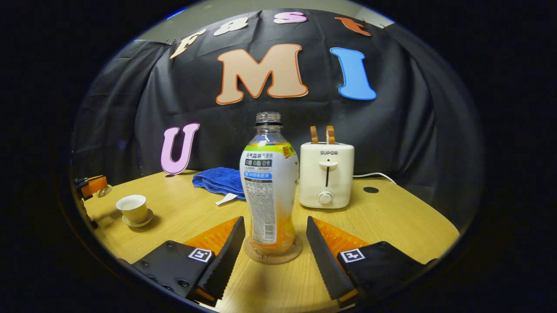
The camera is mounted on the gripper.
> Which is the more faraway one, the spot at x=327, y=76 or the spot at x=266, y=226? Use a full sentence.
Measured from the camera, the farther of the spot at x=327, y=76 and the spot at x=266, y=226 is the spot at x=327, y=76.
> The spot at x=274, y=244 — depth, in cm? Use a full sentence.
From the viewpoint of this photo, the spot at x=274, y=244 is 14.7 centimeters away.
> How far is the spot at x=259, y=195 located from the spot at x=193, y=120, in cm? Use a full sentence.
The distance of the spot at x=259, y=195 from the spot at x=193, y=120 is about 75.3 centimeters.
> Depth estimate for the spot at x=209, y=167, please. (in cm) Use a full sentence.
Judging by eye, the spot at x=209, y=167 is 71.4 centimeters from the camera.
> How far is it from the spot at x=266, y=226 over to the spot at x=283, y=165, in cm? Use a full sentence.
The spot at x=283, y=165 lies at a distance from the spot at x=266, y=226 of about 8.3 centimeters.
